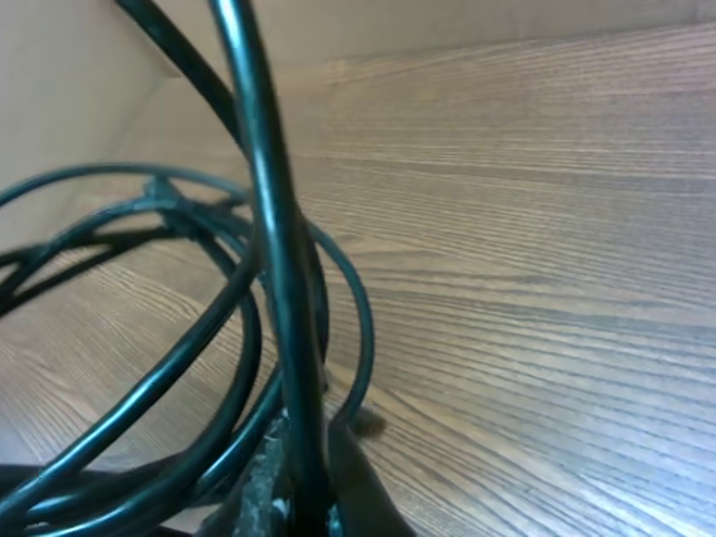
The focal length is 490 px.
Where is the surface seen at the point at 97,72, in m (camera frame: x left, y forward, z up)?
(0.488, 0.864, 0.368)

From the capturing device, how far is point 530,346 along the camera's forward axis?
0.346 m

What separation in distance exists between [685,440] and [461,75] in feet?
1.295

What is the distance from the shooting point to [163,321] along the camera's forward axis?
1.797 feet

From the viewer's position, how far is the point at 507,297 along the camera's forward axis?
37.1 centimetres

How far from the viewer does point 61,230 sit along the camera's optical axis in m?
0.815

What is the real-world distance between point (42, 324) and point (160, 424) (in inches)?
13.78

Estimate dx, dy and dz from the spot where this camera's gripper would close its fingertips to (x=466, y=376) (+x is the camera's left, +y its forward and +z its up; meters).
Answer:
(-0.085, 0.260, -0.043)

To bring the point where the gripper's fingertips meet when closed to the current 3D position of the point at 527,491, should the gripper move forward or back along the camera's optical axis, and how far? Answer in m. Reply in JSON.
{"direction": "forward", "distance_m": 0.206}

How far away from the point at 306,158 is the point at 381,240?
0.591 ft

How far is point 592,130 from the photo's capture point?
41.3 cm

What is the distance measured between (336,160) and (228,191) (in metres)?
0.148

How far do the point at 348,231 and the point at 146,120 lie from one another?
59.8 centimetres

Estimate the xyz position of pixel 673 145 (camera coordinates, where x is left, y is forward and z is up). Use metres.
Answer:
(-0.233, 0.374, 0.091)

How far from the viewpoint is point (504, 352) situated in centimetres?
35.1

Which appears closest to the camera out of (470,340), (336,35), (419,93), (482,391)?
(482,391)

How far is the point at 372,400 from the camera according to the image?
0.379 m

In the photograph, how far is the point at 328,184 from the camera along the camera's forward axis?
535 mm

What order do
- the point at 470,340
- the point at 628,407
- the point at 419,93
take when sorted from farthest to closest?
the point at 419,93 > the point at 470,340 > the point at 628,407

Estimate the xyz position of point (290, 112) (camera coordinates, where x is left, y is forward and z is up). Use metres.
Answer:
(0.092, 0.648, 0.211)

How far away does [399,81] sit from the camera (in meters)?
0.571

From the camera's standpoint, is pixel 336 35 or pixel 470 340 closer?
pixel 470 340

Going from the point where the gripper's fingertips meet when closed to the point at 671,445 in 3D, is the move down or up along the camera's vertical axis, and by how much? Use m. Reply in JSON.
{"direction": "down", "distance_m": 0.064}

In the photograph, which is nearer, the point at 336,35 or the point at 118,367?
the point at 118,367

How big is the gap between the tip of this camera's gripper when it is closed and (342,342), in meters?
0.327

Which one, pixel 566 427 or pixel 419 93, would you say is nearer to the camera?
pixel 566 427

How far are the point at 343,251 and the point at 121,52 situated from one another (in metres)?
0.727
